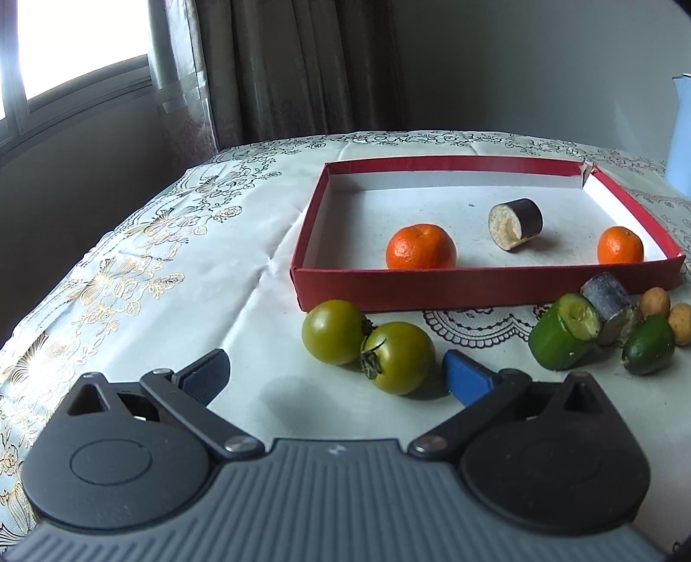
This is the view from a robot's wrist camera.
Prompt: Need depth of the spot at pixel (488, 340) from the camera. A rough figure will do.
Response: The depth is 16 cm.

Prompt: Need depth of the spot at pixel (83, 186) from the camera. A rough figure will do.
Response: The depth is 54 cm.

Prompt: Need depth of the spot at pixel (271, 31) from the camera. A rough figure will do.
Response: The depth is 60 cm.

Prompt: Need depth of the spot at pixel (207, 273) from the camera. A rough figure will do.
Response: The depth is 25 cm.

